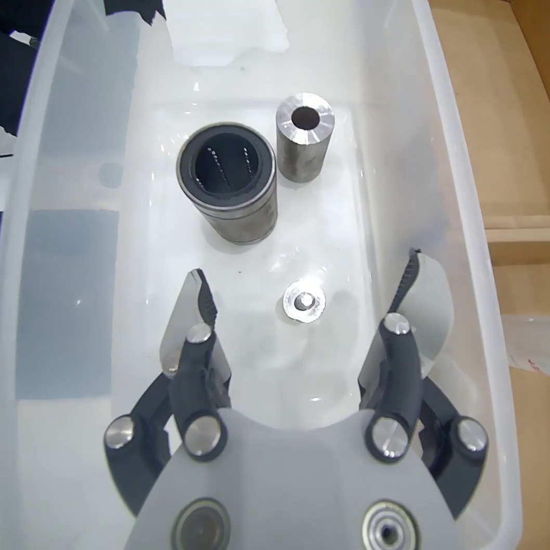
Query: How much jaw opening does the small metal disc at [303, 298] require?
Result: 0.032 metres
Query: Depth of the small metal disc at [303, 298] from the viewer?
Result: 0.187 metres
